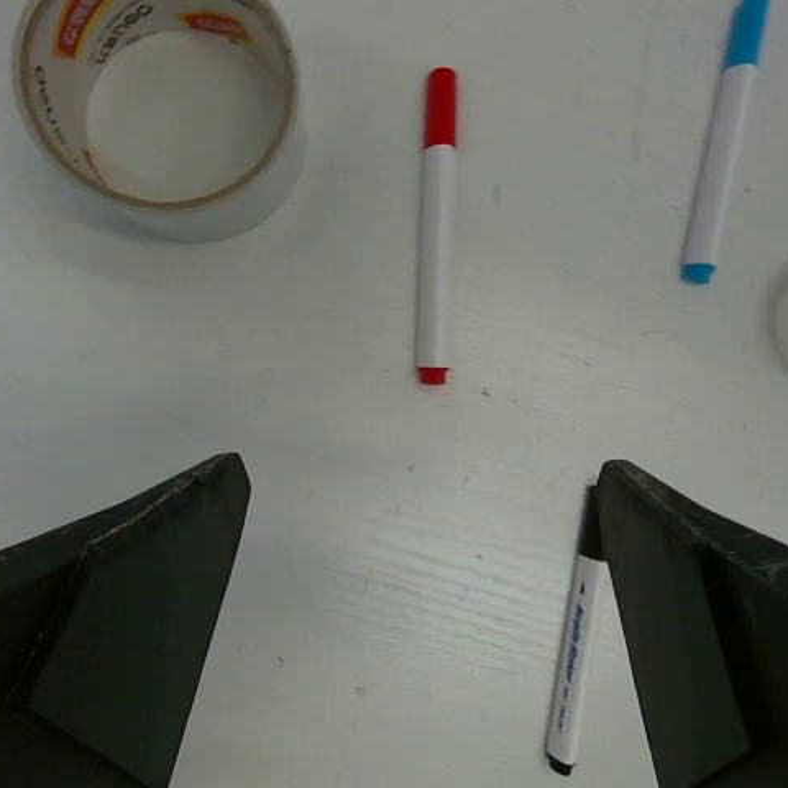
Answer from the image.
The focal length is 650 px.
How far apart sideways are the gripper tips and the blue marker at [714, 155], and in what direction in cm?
Roughly 12.0 centimetres to the right.
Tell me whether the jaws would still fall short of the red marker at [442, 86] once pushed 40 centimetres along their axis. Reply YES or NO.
NO
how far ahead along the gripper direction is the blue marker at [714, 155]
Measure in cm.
17.1 centimetres more.
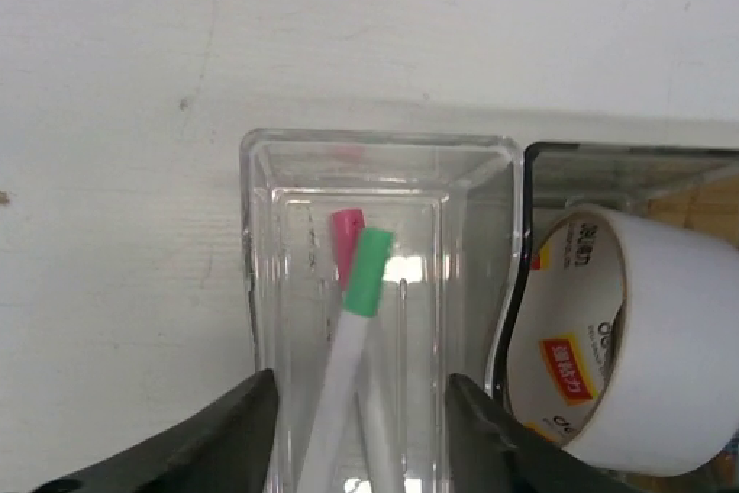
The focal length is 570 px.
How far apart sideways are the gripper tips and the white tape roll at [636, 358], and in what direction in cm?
Roughly 7.4 centimetres to the right.
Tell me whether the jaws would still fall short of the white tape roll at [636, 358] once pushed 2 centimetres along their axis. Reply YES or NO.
NO
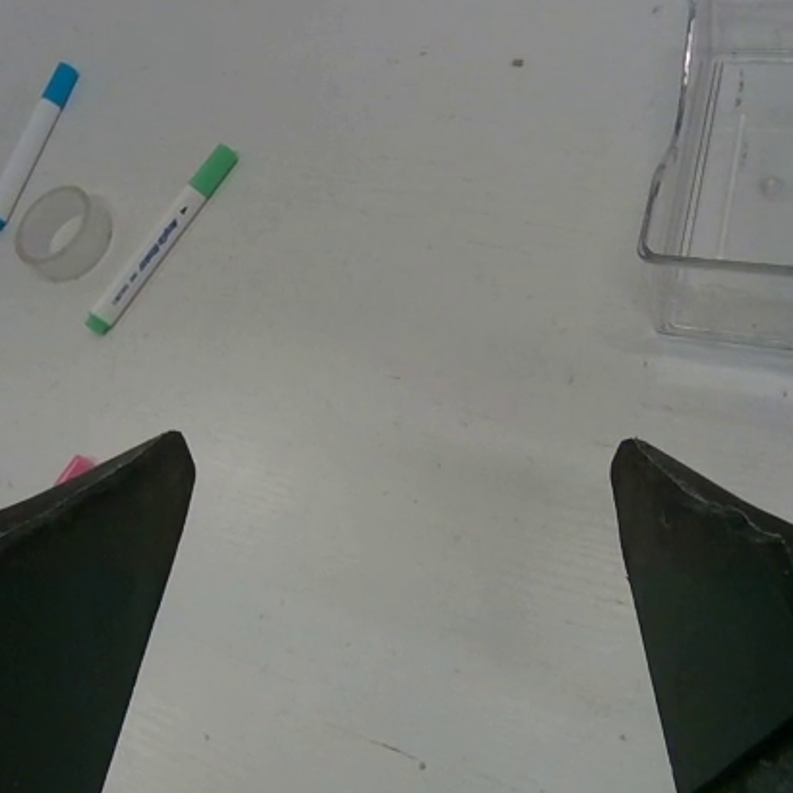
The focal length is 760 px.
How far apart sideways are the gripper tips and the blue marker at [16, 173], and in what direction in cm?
Roughly 25.0 centimetres to the left.
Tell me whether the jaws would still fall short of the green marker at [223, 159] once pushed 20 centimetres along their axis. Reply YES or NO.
YES
